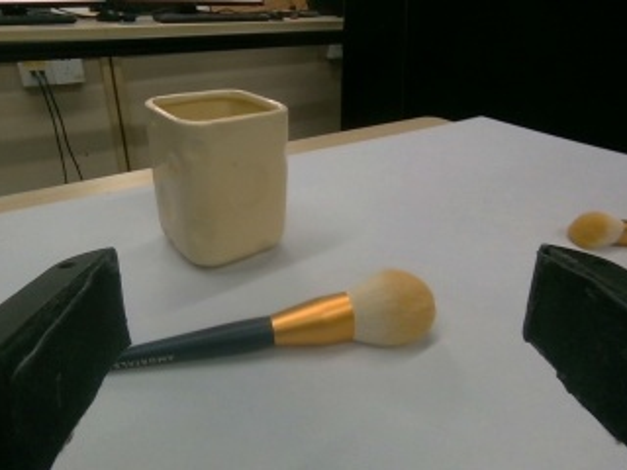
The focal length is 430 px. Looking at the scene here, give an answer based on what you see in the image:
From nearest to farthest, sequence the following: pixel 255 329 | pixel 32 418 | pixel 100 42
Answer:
pixel 32 418
pixel 255 329
pixel 100 42

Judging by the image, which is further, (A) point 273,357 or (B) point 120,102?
(B) point 120,102

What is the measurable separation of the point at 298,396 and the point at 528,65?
119.8 cm

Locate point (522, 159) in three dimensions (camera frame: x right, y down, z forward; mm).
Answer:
(259, -94, 549)

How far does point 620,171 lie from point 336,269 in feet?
1.375

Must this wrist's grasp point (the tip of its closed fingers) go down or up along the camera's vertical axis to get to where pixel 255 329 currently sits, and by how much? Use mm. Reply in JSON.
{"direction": "down", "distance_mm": 45}

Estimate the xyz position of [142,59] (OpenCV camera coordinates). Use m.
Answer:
(-0.575, -0.587, 1.379)

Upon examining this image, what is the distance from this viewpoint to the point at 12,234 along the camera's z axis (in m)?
0.333

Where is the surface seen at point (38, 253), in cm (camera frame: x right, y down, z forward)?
(-21.3, 1.4, 31.2)

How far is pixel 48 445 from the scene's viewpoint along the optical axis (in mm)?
62

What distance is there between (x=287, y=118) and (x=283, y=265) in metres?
0.106

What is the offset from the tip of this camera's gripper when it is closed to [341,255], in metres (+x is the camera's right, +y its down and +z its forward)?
(0.020, 0.009, 0.222)

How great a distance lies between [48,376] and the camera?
0.062 metres

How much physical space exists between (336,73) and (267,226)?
1774 mm

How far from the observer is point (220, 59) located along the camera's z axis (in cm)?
155.6

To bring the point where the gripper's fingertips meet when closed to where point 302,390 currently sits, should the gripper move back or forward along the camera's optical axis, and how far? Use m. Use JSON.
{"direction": "forward", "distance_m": 0.107}

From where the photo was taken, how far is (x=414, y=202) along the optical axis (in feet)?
1.395

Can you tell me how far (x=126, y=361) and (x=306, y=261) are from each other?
0.149 meters

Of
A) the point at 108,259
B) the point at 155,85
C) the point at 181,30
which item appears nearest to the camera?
the point at 108,259

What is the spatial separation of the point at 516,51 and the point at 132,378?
49.72 inches

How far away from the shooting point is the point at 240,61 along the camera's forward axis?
1.608m

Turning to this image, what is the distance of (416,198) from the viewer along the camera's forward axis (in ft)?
1.426

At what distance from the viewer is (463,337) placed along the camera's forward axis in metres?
0.263

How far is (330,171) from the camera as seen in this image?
19.17 inches

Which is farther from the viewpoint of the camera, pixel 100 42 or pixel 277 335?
pixel 100 42

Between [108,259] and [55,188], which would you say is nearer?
[108,259]

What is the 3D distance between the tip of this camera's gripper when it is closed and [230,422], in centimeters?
12.6
